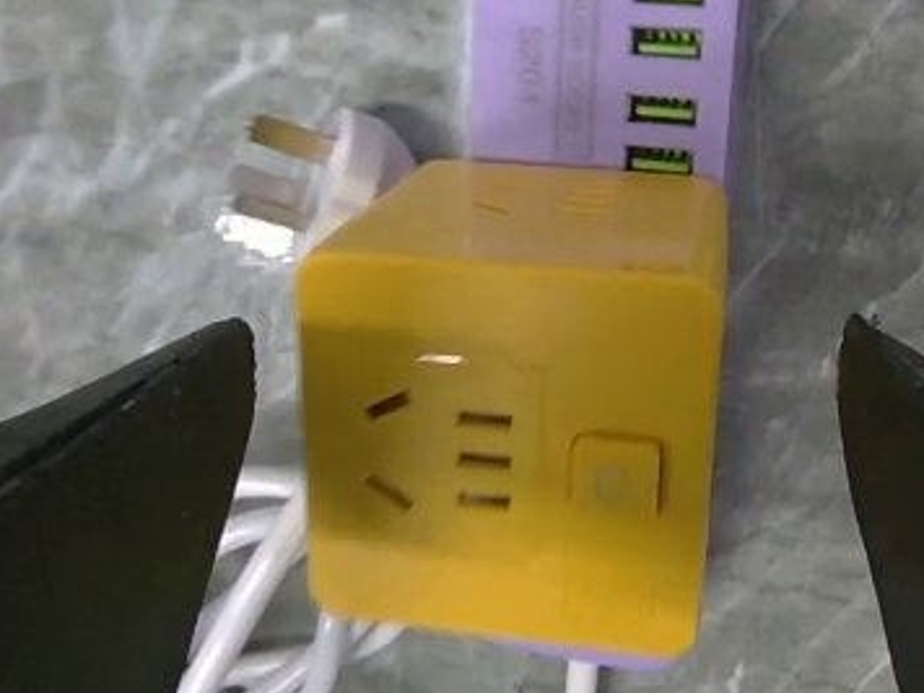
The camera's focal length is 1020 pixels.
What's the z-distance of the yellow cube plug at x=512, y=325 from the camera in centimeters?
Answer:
approx. 13.6 cm
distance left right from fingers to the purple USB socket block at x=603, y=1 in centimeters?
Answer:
right 1.0 cm
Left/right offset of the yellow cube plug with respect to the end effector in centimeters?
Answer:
left 0.3 cm
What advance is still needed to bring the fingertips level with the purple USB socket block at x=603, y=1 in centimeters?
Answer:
approx. 6.6 cm
